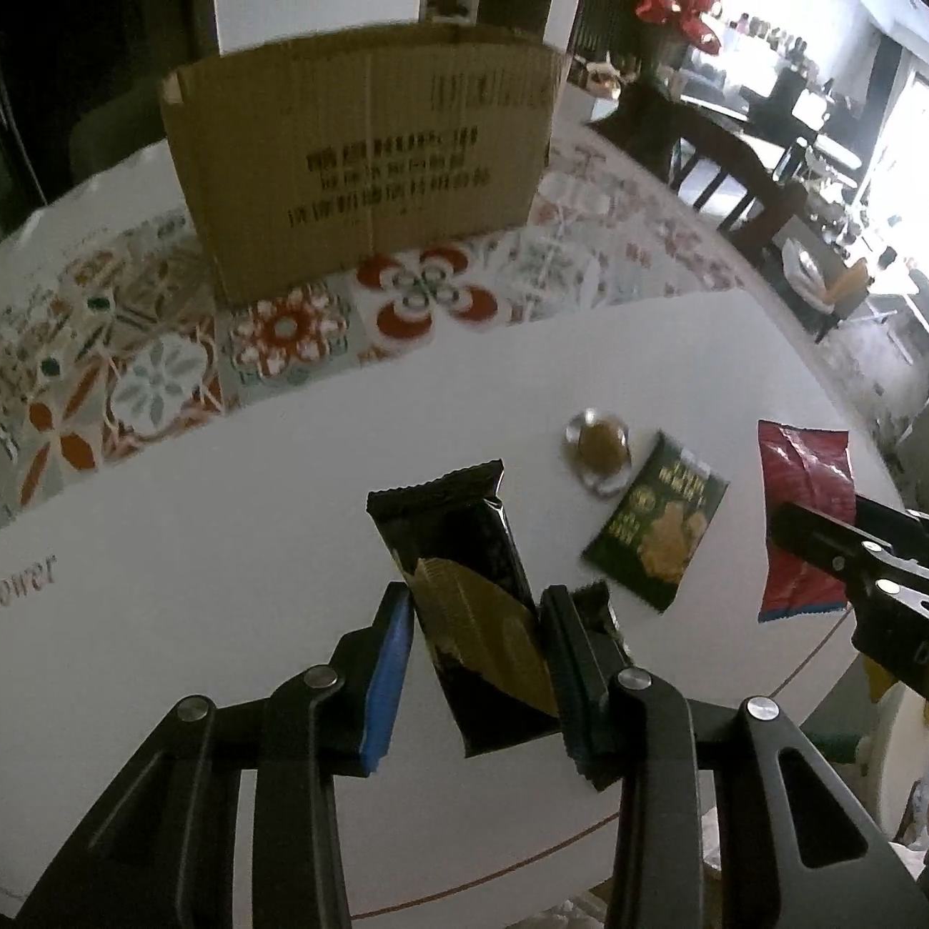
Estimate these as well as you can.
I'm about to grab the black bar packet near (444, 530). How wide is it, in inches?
Approximately 1.2 in.
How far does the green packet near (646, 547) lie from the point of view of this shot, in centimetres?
About 19.5 cm.
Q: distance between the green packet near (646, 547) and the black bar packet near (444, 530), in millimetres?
Best guess: 118 mm.
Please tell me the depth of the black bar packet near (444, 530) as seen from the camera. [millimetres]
It's about 119 mm away.
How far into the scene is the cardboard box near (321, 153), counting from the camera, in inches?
Somewhere near 6.6 in.
